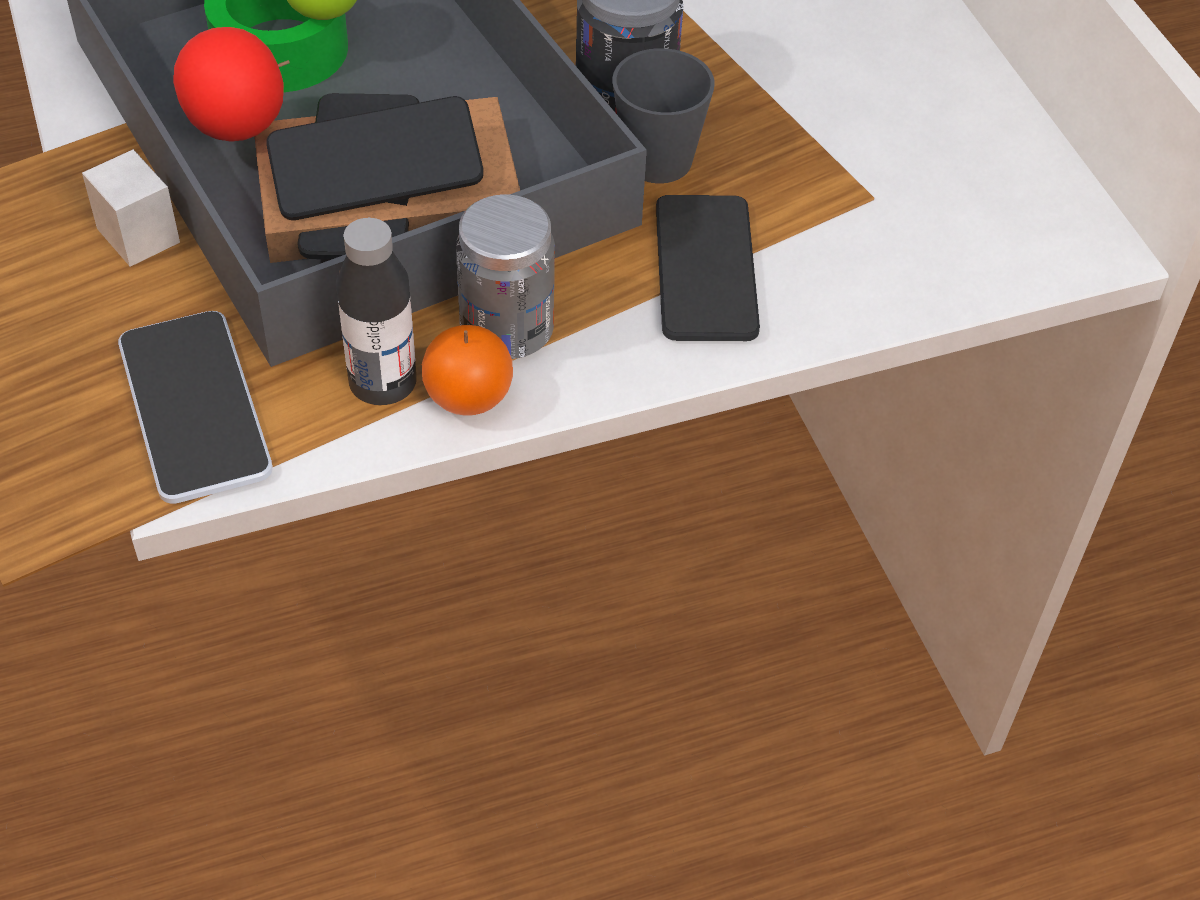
Which one is more in the foreground, the point at (101,4) or the bottle at (375,315)? Return JSON. Answer: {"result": "bottle at (375,315)"}
Along the viewing direction, how far away is the cup at (664,91), in metres? Return JSON. Answer: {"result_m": 1.36}
Which sits closer to the camera, the point at (1005,451) or the phone at (706,268), in this frame? Return JSON. Answer: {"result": "phone at (706,268)"}
What distance separates the point at (1050,167) from the camera, in metres? Return JSON. Answer: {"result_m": 1.38}
What's the depth of the point at (334,286) in this frame, in metres? Return JSON. Answer: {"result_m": 1.21}
